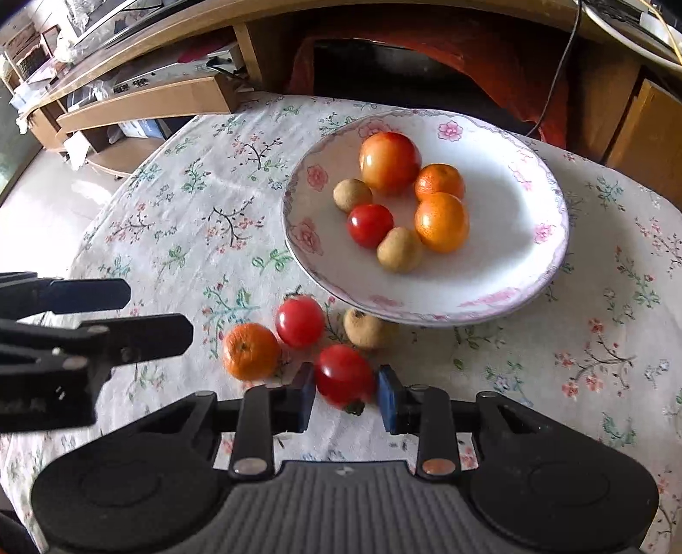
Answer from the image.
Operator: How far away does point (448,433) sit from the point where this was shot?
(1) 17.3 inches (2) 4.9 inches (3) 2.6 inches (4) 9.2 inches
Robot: (3) 2.6 inches
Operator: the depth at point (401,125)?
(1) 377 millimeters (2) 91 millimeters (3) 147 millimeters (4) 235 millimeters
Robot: (4) 235 millimeters
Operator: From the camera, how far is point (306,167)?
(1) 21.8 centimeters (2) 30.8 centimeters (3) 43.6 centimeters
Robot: (1) 21.8 centimeters
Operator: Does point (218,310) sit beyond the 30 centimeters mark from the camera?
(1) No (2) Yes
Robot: (1) No
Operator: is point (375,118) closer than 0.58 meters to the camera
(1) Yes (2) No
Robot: (1) Yes
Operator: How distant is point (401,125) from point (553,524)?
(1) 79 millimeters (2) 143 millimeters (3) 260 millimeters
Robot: (3) 260 millimeters
